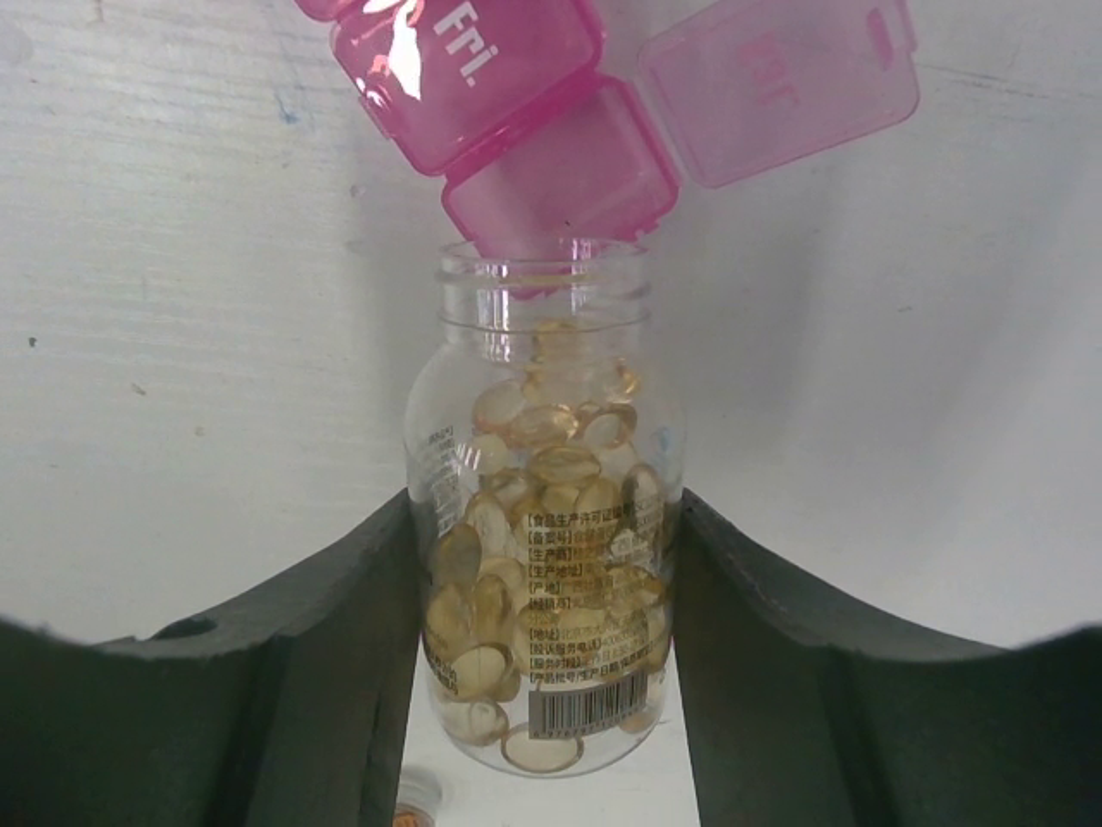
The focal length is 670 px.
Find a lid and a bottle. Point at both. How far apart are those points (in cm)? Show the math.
Lid: at (588, 173), depth ≈ 12.1 cm
Bottle: at (544, 426), depth ≈ 10.7 cm
Difference across the image ≈ 4.6 cm
Depth difference = 12.1 - 10.7 = 1.4 cm
Straight-line distance = sqrt(difference across the image^2 + depth difference^2) = sqrt(4.6^2 + 1.4^2) = 4.8 cm
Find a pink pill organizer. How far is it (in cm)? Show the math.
Pixel: (491, 95)
Opposite edges: (374, 119), (903, 119)
Apparent size = 903 - 374 = 529 px
Real size ≈ 8.5 cm
Distance = focal length * real size / apparent size = 670 * 8.5 / 529 = 10.8 cm
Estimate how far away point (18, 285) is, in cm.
14.8
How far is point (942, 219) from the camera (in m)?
0.152
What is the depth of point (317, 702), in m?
0.076
